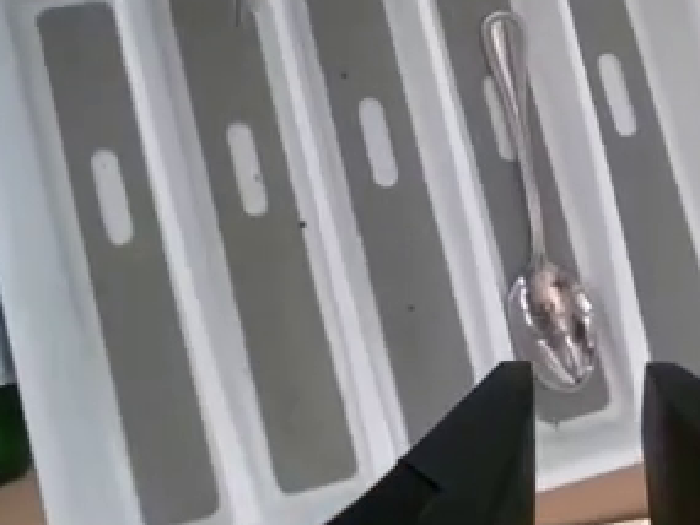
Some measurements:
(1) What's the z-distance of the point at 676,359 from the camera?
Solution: 35.9 centimeters.
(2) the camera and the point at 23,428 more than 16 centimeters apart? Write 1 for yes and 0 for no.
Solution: 1
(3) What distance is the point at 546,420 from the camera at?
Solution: I'd say 35.1 centimeters.
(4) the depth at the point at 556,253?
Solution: It's about 36.3 centimeters away.
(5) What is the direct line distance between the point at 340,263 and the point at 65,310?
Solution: About 11.4 centimeters.
